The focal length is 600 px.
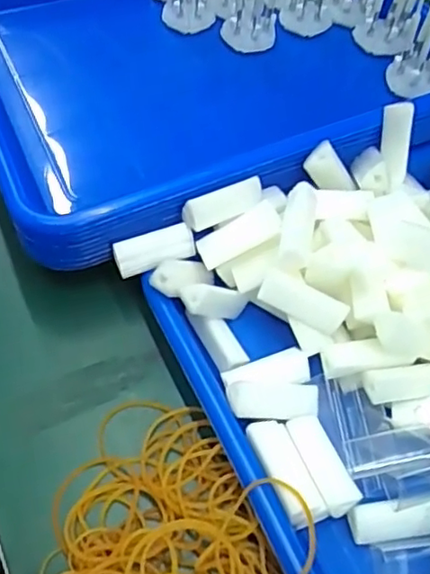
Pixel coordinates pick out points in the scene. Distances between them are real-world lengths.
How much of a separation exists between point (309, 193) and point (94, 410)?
16.8 cm

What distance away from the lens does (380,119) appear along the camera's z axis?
369 mm

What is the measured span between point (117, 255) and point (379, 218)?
149 mm

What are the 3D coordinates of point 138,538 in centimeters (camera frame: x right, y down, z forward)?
(-3.5, 11.3, 27.7)

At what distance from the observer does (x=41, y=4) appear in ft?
1.46

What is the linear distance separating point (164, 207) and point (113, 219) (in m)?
0.03

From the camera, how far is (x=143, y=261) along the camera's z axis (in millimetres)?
338

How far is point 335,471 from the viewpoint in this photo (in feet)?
0.97

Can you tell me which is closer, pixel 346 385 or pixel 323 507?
pixel 323 507

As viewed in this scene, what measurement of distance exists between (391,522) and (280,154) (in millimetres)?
200

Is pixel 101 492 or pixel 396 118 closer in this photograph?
pixel 101 492

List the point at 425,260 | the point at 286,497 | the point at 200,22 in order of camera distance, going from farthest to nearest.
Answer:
1. the point at 200,22
2. the point at 425,260
3. the point at 286,497

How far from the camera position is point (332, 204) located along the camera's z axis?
34.6 cm

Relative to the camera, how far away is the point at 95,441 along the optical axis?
323 millimetres

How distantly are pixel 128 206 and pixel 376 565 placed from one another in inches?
8.40

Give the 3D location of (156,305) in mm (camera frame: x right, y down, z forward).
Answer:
(-32, 10, 334)

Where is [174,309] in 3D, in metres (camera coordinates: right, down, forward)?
(-0.023, 0.013, 0.333)

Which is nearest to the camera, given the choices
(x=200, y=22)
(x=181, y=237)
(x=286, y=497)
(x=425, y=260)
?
(x=286, y=497)

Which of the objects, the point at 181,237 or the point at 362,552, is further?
the point at 181,237

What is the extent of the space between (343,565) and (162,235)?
18.8 cm

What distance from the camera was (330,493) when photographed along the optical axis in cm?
28.8

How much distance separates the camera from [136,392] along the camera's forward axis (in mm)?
336

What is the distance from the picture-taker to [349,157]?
388mm
